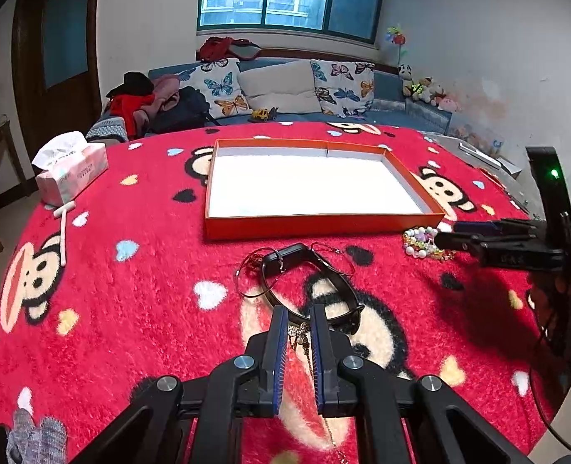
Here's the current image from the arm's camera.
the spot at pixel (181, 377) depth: 6 in
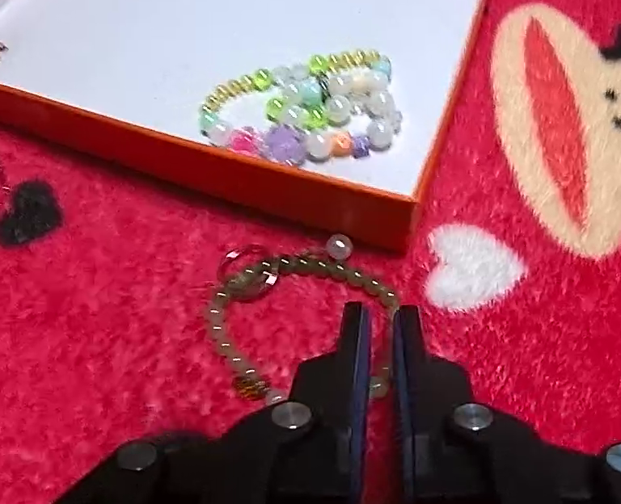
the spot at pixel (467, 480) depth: 3 in
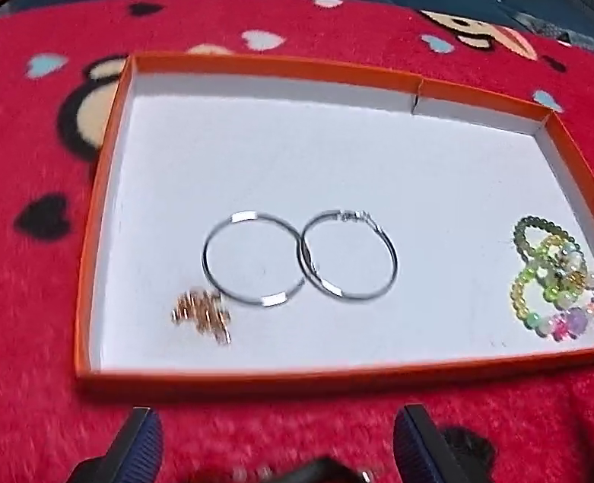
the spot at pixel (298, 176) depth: 10 in
